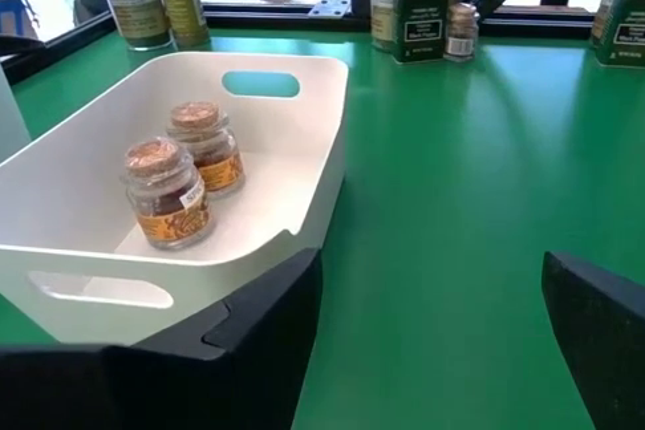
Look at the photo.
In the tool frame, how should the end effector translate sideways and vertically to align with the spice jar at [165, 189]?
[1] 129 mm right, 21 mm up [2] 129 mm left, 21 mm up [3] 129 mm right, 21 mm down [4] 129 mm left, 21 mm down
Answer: 4
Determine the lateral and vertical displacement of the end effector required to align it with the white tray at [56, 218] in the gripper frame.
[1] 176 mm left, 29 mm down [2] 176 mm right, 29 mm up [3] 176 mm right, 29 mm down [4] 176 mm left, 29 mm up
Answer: 1
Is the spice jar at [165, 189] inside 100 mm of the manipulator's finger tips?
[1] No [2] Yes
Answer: 1
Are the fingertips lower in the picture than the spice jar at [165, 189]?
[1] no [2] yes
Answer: 2
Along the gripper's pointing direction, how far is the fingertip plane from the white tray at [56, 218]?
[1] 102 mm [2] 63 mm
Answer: 1
